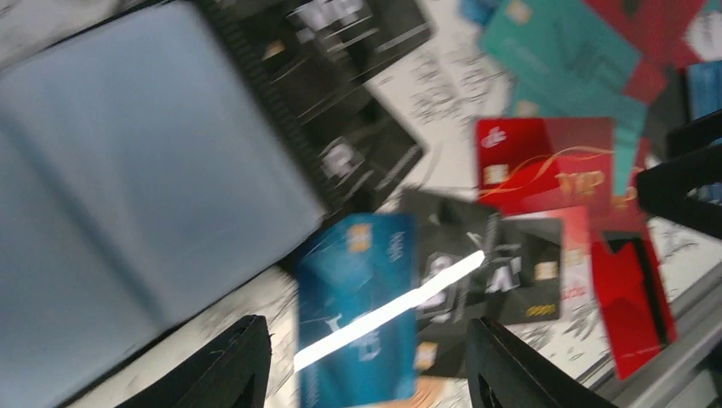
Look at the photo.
Q: I need to know which of the blue card at (357,263) and the propped-up red card at (545,156) is closer to the gripper fingertips.
A: The blue card.
